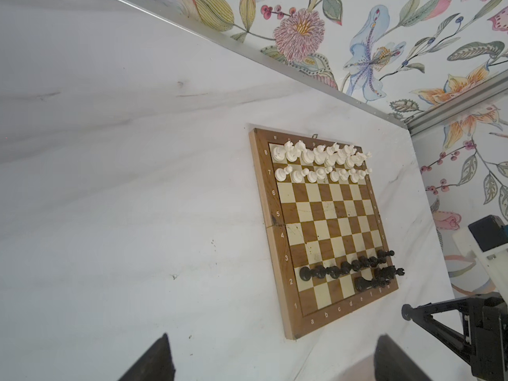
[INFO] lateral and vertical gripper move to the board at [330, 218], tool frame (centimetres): 8.3 to the right, 10.1 down
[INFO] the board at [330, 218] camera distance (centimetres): 38.0
